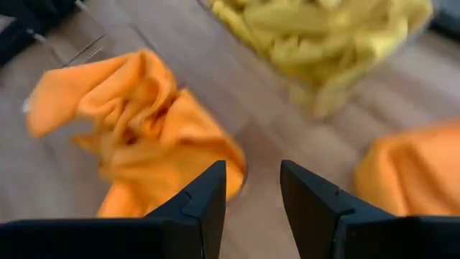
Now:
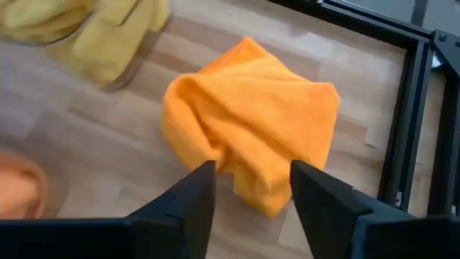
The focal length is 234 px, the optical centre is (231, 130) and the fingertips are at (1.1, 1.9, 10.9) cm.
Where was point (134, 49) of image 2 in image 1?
[349, 94]
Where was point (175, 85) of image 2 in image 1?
[393, 148]
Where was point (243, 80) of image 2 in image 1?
out of view
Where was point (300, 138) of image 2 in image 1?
out of view
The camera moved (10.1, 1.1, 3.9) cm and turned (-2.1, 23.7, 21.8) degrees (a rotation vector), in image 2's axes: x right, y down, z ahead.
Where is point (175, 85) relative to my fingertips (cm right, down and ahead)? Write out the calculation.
In image 1: (393, 148)
Lens distortion: small
Without the rotation = (393, 148) rotated by (2.1, -23.7, -21.8) degrees = (273, 102)
Shift in x = 273 - 175 = 98 px
Pixels from centre = 273 - 231 = 42 px
Depth = (focal length · move right - pixels from centre · move ahead) / shift = (234 · 10.1 - 42 · 3.9) / 98 = (2363.4 - 163.8) / 98 = 2199.6 / 98 = 22.4 cm
Right of the camera = (x - centre x) · depth / focal length = (175 - 231) · 22.4 / 234 = -5.4 cm
Down from the camera = (y - centre y) · depth / focal length = (85 - 130) · 22.4 / 234 = -4.3 cm
Offset = (right, down, depth) - fingertips = (-5.4, -4.3, 22.4) - (1.1, 1.9, 10.9) = (-6.5, -6.2, 11.5) cm
Is that point where the fingertips would close? no
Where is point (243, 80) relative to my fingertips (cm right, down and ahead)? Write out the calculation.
In image 1: out of view, so can't triangulate
Estimated depth ≈ 23.3 cm
Right of the camera = (x - centre x) · depth / focal length = (243 - 231) · 23.3 / 234 = 1.2 cm
Down from the camera = (y - centre y) · depth / focal length = (80 - 130) · 23.3 / 234 = -5.0 cm
Offset = (right, down, depth) - fingertips = (1.2, -5.0, 23.3) - (1.1, 1.9, 10.9) = (0.1, -6.9, 12.4) cm
Is that point where the fingertips would close? no
